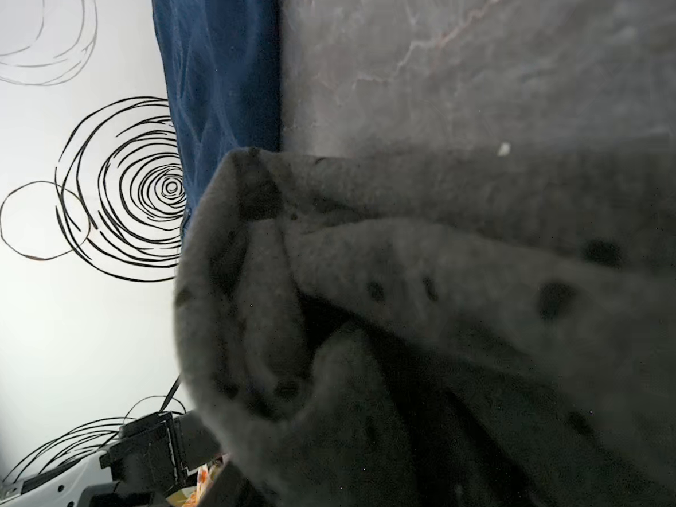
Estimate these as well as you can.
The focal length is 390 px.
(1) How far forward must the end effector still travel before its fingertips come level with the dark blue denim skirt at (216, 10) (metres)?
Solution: 0.139 m
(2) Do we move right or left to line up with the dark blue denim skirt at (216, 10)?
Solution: left
